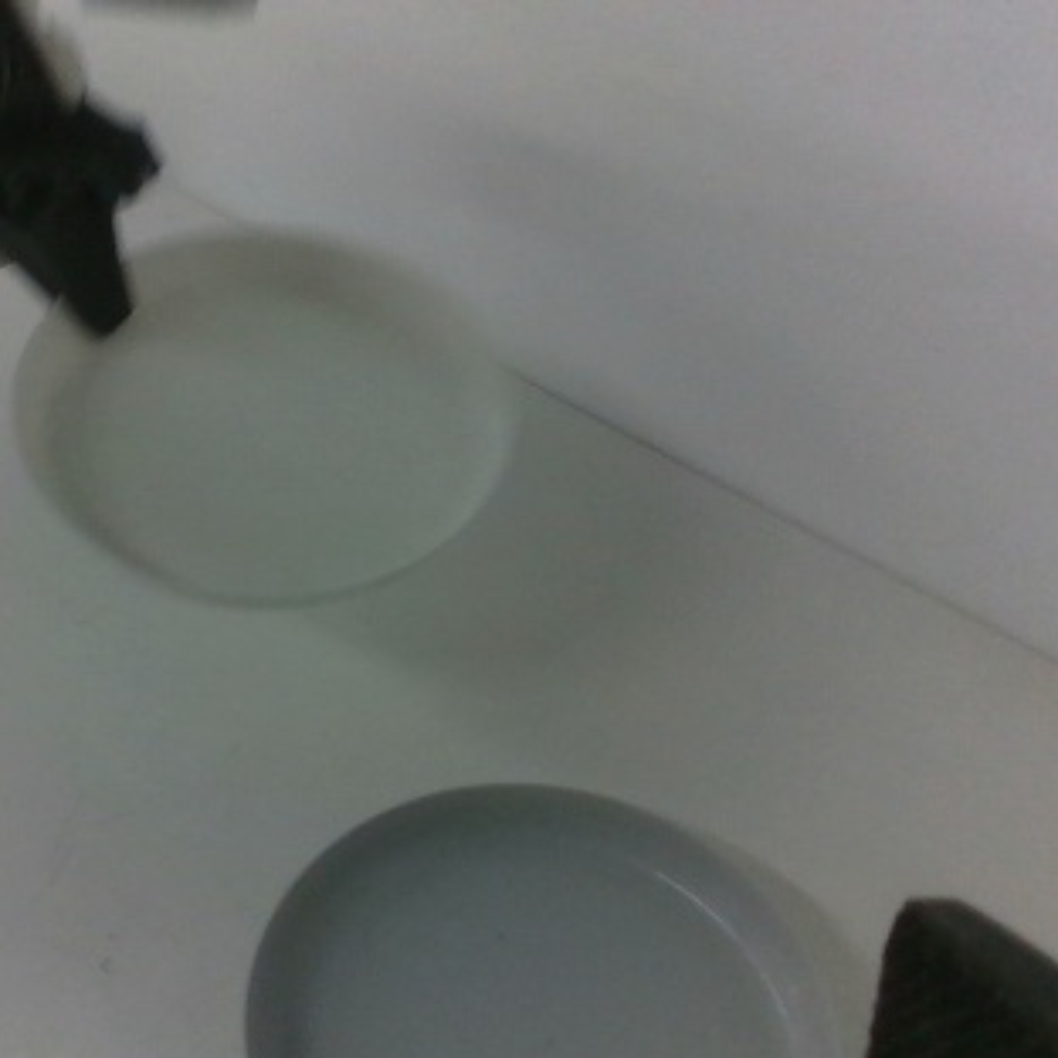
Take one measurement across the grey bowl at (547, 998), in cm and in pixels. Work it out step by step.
Actual span ≈ 19.8 cm
Edge pixels: (249, 1002), (852, 1002)
Span in pixels = 852 − 249 = 603 px
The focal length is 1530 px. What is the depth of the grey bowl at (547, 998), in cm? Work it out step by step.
Depth = focal length × actual span / span in pixels = 1530 × 19.8 / 603 = 50.2 cm
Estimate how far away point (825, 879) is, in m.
0.540
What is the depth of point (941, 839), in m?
0.552
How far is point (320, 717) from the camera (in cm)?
59.3
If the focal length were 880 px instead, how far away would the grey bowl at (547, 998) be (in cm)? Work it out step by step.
Depth = focal length × actual span / span in pixels = 880 × 19.8 / 603 = 28.9 cm
